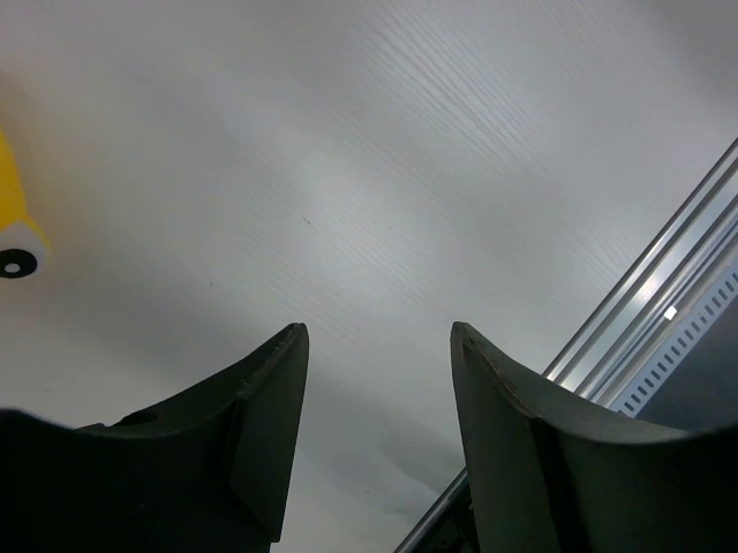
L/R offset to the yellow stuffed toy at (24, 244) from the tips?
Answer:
Left by 8.1 in.
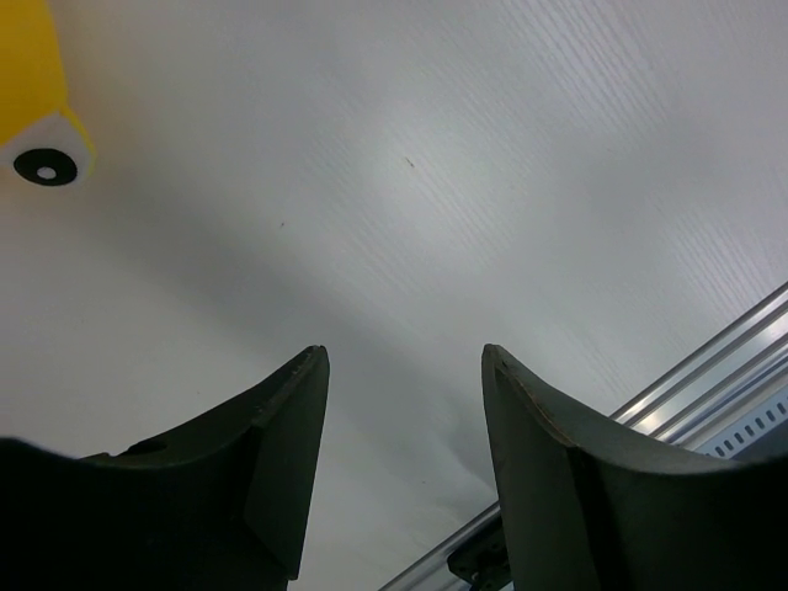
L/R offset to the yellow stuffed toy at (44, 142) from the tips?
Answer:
Left by 6.3 in.
